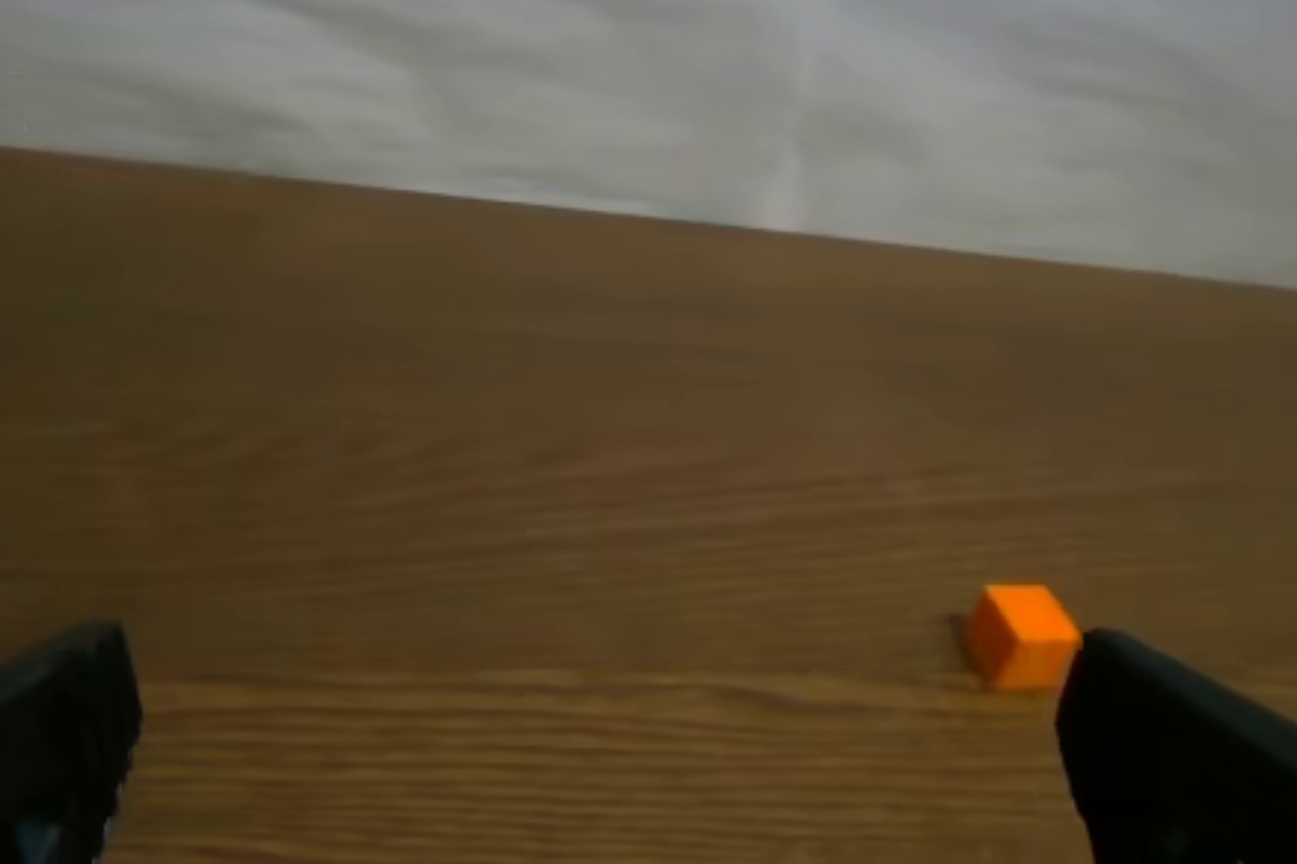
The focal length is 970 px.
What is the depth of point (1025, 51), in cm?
63.8
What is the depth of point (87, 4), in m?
0.55
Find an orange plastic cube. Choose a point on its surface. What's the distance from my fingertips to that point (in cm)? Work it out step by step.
Where the fingertips would meet: at (589, 688), depth ≈ 9.6 cm
Orange plastic cube: at (1019, 630), depth ≈ 33.9 cm
Forward = object depth − fingertip depth = 33.9 − 9.6 = 24.3 cm
Right of the fingertips ≈ 15.3 cm
Down from the fingertips ≈ 7.0 cm
Distance = √(forward² + right² + down²) = √(24.3² + 15.3² + 7.0²) = 29.6 cm
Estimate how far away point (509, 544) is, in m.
0.37
